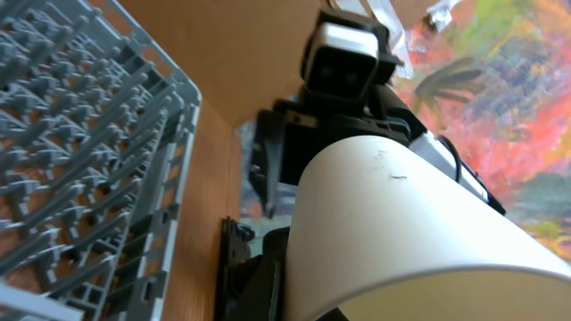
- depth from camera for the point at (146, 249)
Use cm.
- 34.0 cm
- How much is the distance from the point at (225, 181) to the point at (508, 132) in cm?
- 107.6 cm
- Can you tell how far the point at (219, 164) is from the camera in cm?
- 75.8 cm
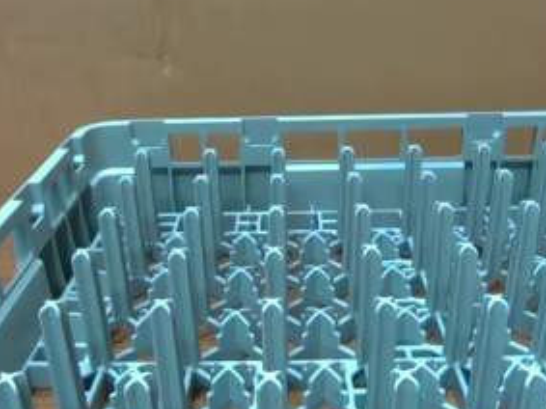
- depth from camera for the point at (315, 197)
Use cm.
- 54.1 cm
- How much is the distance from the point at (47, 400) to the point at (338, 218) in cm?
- 26.9 cm
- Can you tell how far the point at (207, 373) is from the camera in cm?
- 35.8 cm
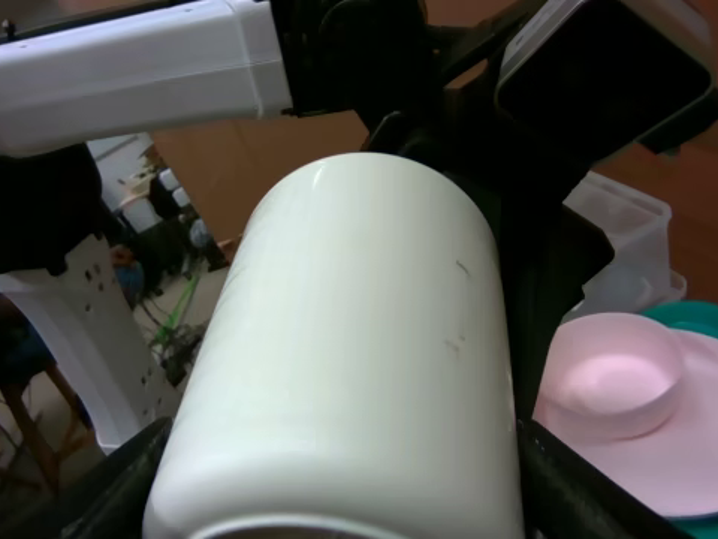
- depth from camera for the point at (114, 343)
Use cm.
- 36.0 cm
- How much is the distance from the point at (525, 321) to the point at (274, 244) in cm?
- 7.8 cm
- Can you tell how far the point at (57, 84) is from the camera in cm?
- 24.4 cm
